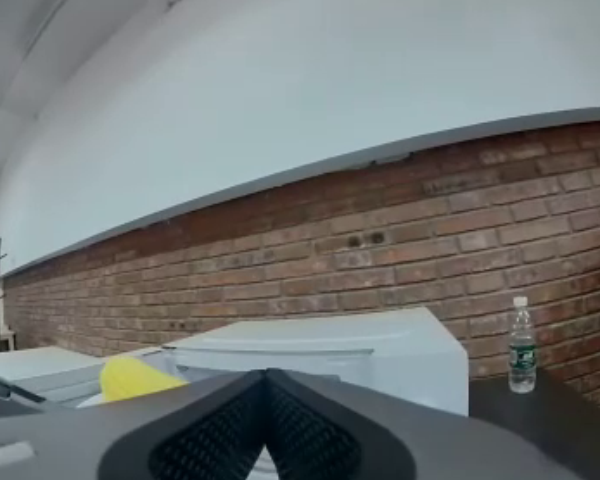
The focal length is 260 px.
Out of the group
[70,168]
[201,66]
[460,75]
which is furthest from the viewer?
[70,168]

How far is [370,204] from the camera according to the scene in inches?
30.46

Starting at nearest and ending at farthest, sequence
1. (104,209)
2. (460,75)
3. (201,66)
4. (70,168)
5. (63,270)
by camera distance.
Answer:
(460,75) → (201,66) → (104,209) → (70,168) → (63,270)

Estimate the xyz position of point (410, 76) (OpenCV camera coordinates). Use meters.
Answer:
(0.317, -0.455, 0.647)

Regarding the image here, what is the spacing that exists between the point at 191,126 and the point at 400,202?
79.5 centimetres

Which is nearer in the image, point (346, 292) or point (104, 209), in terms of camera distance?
point (346, 292)

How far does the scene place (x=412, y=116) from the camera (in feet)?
2.093

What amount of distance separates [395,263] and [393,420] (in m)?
0.708

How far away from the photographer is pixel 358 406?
7.7 cm

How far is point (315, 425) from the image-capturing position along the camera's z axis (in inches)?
2.99

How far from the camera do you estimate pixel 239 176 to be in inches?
31.48

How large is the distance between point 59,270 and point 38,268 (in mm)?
548

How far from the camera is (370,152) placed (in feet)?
2.286

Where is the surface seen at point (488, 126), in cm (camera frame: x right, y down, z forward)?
(50.1, -29.6, 59.1)

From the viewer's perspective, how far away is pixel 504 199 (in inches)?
25.39

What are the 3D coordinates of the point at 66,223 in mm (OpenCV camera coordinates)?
(-1403, -108, 1227)

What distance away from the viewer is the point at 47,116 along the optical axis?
1691mm

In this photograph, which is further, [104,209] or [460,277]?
[104,209]

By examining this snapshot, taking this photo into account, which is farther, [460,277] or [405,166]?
[405,166]

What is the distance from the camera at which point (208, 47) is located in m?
0.937

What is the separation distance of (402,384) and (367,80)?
0.759 m

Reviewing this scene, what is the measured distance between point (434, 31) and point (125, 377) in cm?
103.9

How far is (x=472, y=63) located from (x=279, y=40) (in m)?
0.637
